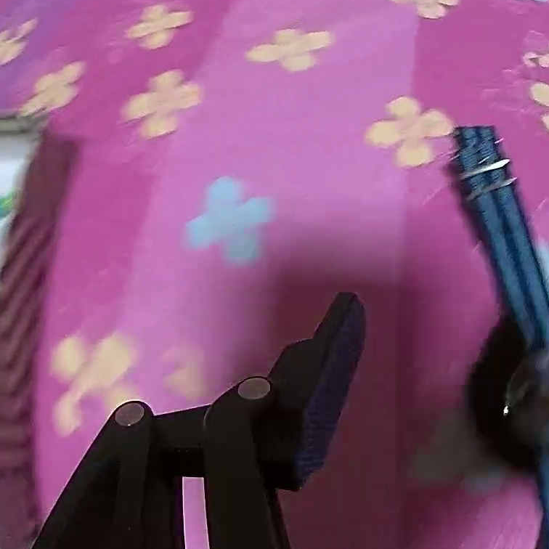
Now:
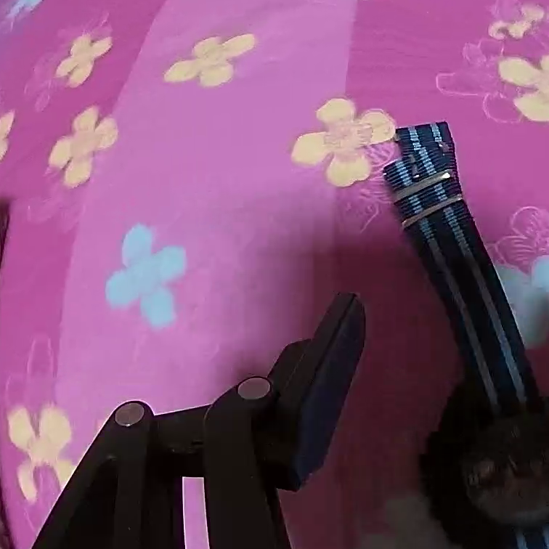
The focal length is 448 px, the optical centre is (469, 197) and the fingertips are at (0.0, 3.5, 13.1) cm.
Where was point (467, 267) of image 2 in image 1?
[512, 235]
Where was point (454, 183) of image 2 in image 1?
[505, 171]
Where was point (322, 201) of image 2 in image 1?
[394, 175]
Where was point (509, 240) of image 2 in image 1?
[537, 221]
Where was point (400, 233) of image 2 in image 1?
[458, 206]
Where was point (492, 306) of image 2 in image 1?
[532, 265]
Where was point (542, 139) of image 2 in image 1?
out of view
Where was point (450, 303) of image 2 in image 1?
[498, 259]
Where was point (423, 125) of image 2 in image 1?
[477, 126]
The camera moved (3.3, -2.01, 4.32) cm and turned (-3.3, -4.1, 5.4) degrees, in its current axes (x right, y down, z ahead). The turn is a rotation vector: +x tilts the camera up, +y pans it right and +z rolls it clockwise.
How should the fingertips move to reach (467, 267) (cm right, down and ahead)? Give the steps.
Match in image 1: (512, 235)
Lens distortion: small
Corrected for the turn = (512, 235) rotated by (3.3, 4.1, -5.4) degrees = (547, 204)
Shift in x = 547 − 467 = 80 px
Pixels from centre = 547 − 469 = 78 px
Depth = (focal length × move right − pixels from centre × move ahead) ÷ shift = (448 × 3.3 − 78 × 4.32) ÷ 80 = (1478.4 − 336.96) ÷ 80 = 1141.44 ÷ 80 = 14.3 cm
Right of the camera = (x − centre x) × depth ÷ focal length = (467 − 469) × 14.3 ÷ 448 = -0.1 cm
Down from the camera = (y − centre y) × depth ÷ focal length = (267 − 197) × 14.3 ÷ 448 = 2.2 cm
From the fingertips = (right, down, depth) − fingertips = (-0.1, 2.2, 14.3) − (0.0, 3.5, 13.1) = (-0.1, -1.3, 1.2) cm
Between the fingers? maybe
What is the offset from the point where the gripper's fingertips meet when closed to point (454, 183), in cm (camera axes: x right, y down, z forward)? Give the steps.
Match in image 1: (505, 171)
Lens distortion: small
Corrected for the turn = (505, 171) rotated by (3.3, 4.1, -5.4) degrees = (534, 140)
Shift in x = 534 − 454 = 80 px
Pixels from centre = 534 − 469 = 65 px
Depth = (focal length × move right − pixels from centre × move ahead) ÷ shift = (448 × 3.3 − 65 × 4.32) ÷ 80 = (1478.4 − 280.8) ÷ 80 = 1197.6 ÷ 80 = 15.0 cm
Right of the camera = (x − centre x) × depth ÷ focal length = (454 − 469) × 15.0 ÷ 448 = -0.5 cm
Down from the camera = (y − centre y) × depth ÷ focal length = (183 − 197) × 15.0 ÷ 448 = -0.5 cm
From the fingertips = (right, down, depth) − fingertips = (-0.5, -0.5, 15.0) − (0.0, 3.5, 13.1) = (-0.5, -4.0, 1.9) cm
Between the fingers? no
